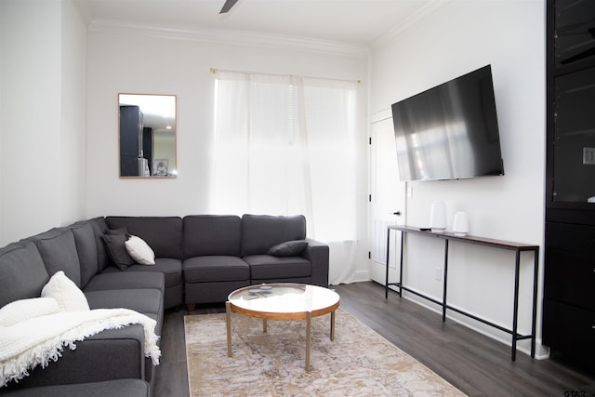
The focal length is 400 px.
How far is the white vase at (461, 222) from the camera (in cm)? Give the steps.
Edges: (460, 211), (460, 236)
True size: about 21.4 cm
Size in pixels = 236 - 211 = 25 px
Depth = focal length * true size / size in pixels = 400 * 21.4 / 25 = 342.4 cm
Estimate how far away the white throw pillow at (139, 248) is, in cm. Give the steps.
Edges: (129, 236), (154, 264)
True size: about 35.9 cm
Size in pixels = sqrt((154 - 129)^2 + (264 - 236)^2) = 38 px
Depth = focal length * true size / size in pixels = 400 * 35.9 / 38 = 377.9 cm
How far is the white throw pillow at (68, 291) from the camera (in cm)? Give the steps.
Edges: (49, 279), (89, 309)
True size: about 25.0 cm
Size in pixels = sqrt((89 - 49)^2 + (309 - 279)^2) = 50 px
Depth = focal length * true size / size in pixels = 400 * 25.0 / 50 = 200.0 cm
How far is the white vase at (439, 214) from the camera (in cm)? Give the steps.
Edges: (438, 200), (438, 232)
True size: about 28.5 cm
Size in pixels = 232 - 200 = 32 px
Depth = focal length * true size / size in pixels = 400 * 28.5 / 32 = 356.2 cm
